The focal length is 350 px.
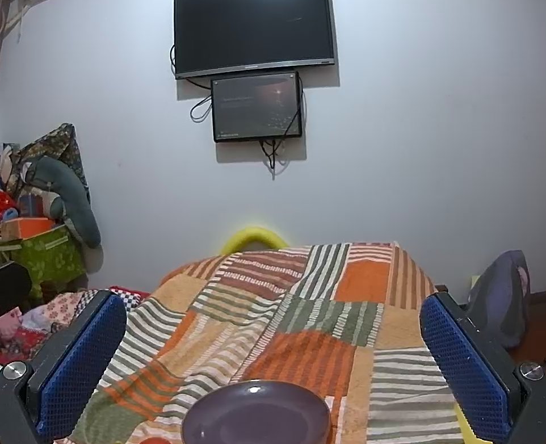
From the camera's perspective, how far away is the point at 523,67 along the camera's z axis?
4.219 ft

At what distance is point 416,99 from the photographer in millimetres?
1408

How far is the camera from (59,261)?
59.86 inches

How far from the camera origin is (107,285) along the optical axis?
1.804 metres

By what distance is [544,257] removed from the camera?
4.871 feet

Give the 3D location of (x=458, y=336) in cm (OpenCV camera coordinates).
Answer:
(5.5, 3.5, 9.1)

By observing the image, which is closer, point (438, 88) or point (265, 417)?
point (265, 417)

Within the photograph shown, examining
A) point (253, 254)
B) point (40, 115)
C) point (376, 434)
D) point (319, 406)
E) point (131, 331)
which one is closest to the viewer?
point (376, 434)

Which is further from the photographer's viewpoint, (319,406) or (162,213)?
(162,213)

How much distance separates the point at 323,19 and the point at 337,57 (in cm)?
18.4

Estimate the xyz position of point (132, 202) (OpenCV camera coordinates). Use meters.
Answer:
(-0.710, -0.092, 1.677)

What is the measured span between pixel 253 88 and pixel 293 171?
403 millimetres

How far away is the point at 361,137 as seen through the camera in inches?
58.27

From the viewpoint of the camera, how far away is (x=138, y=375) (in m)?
0.497

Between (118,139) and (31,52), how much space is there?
2.974 feet

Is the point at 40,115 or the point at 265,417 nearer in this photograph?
the point at 265,417

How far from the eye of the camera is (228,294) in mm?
771

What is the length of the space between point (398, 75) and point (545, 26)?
961 mm

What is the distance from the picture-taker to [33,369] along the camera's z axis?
0.071 metres

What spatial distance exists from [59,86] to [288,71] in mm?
1276

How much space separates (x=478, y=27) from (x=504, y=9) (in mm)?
219

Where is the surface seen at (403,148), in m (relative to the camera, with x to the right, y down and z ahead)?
(0.585, -0.322, 1.466)

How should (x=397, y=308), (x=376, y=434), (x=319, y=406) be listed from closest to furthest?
(x=376, y=434) → (x=319, y=406) → (x=397, y=308)
